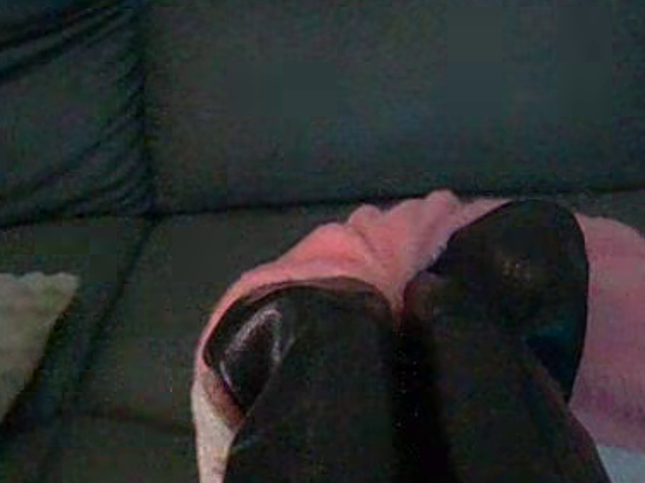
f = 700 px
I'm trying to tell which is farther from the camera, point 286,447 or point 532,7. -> Point 532,7
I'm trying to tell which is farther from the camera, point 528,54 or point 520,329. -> Point 528,54
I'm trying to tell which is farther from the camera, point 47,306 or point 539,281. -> Point 47,306
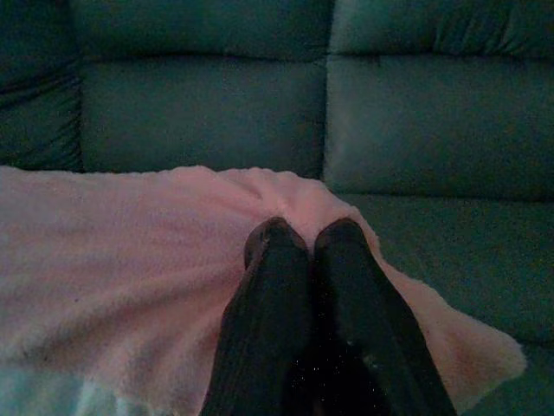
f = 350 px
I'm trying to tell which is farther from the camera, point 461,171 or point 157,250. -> Point 461,171
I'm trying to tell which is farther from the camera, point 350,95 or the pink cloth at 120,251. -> Point 350,95
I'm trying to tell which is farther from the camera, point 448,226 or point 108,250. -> Point 448,226
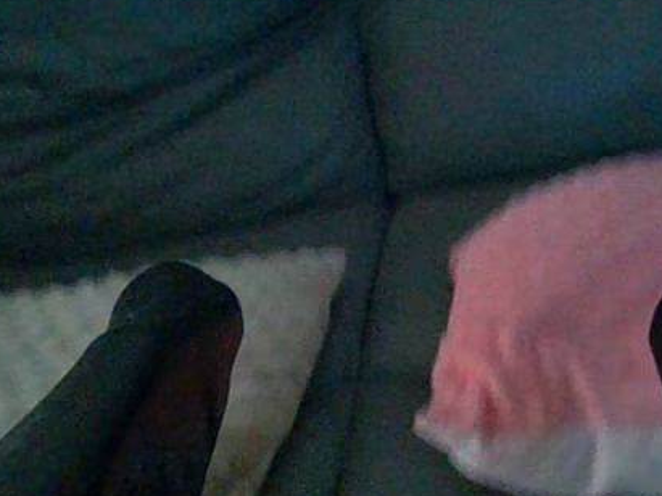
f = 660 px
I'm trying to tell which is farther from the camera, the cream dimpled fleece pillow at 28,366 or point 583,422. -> The cream dimpled fleece pillow at 28,366
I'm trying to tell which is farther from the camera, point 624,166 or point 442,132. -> Point 442,132
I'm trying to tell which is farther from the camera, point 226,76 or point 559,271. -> Point 226,76
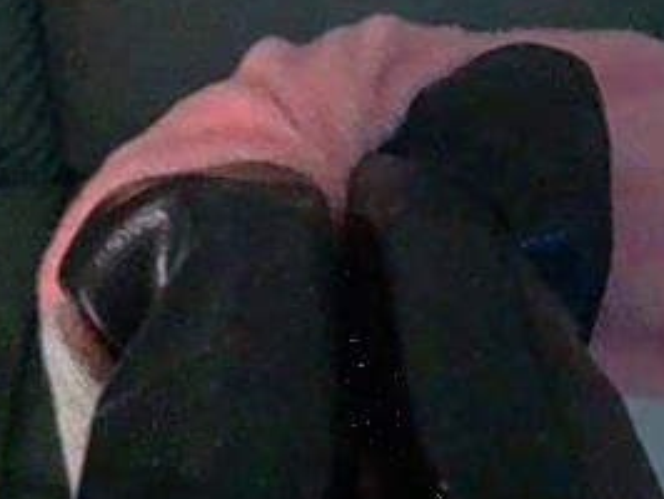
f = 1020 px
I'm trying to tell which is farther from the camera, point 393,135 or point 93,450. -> Point 393,135
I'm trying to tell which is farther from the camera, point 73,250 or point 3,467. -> Point 3,467
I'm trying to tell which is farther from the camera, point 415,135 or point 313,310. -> Point 415,135
